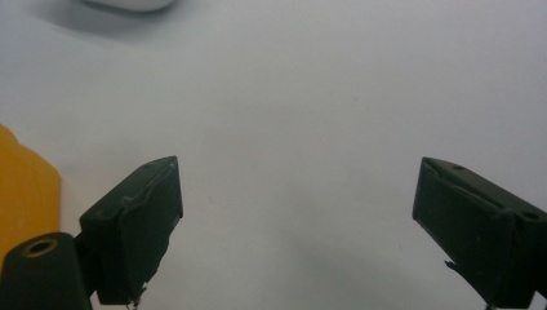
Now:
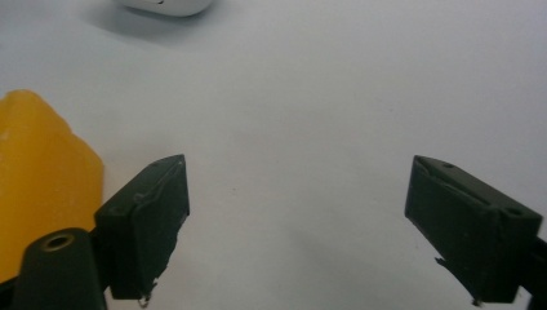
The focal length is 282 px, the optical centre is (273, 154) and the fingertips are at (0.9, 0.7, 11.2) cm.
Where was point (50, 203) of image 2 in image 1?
out of view
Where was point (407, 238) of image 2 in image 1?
[399, 239]
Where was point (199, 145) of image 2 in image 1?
[170, 150]
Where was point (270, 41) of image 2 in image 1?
[242, 39]
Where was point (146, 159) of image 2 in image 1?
[110, 169]
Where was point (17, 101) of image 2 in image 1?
out of view
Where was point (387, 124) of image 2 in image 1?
[376, 125]
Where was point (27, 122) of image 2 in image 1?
out of view
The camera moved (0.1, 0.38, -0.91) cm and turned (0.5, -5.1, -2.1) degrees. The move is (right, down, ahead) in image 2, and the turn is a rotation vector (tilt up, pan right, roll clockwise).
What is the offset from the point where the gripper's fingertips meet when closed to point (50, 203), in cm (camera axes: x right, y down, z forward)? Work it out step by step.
Match in image 1: out of view, so can't triangulate
Depth by eye ≈ 12.2 cm
Right of the camera = (x - centre x) × depth / focal length = (50 - 273) × 12.2 / 282 = -9.6 cm
Down from the camera = (y - centre y) × depth / focal length = (203 - 154) × 12.2 / 282 = 2.1 cm
Offset = (right, down, depth) - fingertips = (-9.6, 2.1, 12.2) - (0.9, 0.7, 11.2) = (-10.5, 1.4, 1.0) cm
Would closing now pinch that exact spot? no
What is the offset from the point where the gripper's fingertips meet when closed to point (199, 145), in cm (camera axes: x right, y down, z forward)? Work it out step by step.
Match in image 1: (170, 150)
Lens distortion: small
Without the rotation = (170, 150) rotated by (-0.5, 5.1, 2.1) degrees = (198, 149)
Parallax in y = 149 - 145 = 4 px, too small to triangulate
Depth by eye ≈ 19.0 cm
Right of the camera = (x - centre x) × depth / focal length = (199 - 273) × 19.0 / 282 = -5.0 cm
Down from the camera = (y - centre y) × depth / focal length = (145 - 154) × 19.0 / 282 = -0.6 cm
Offset = (right, down, depth) - fingertips = (-5.0, -0.6, 19.0) - (0.9, 0.7, 11.2) = (-5.9, -1.3, 7.8) cm
Would closing now pinch that exact spot? no
